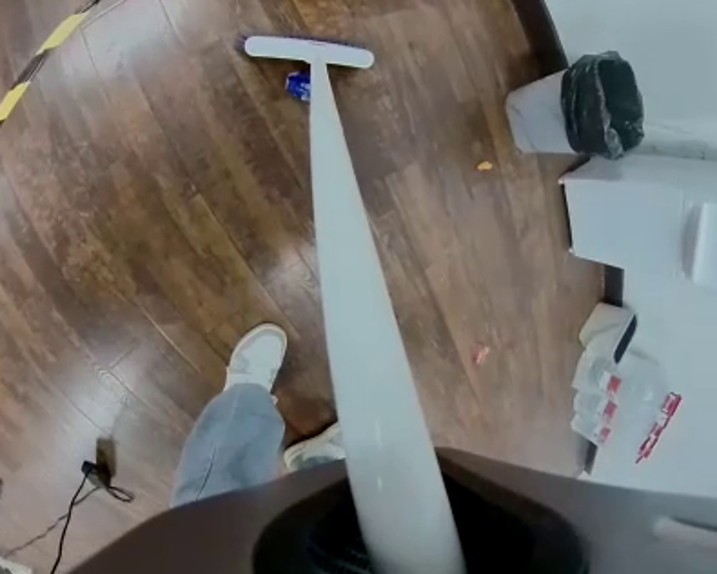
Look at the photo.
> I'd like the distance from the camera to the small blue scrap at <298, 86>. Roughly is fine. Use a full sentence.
The small blue scrap at <298, 86> is at a depth of 0.48 m.
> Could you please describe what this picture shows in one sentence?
A long white tool with a wide, flat head reaches across a brown wood-look floor beside a small blue item, with a person's legs, a lined trash bin and other white items around it.
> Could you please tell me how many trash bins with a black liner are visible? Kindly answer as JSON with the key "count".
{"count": 1}
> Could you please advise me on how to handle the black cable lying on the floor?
Please pick it up gently by the plug or connector end rather than tugging on the cord.
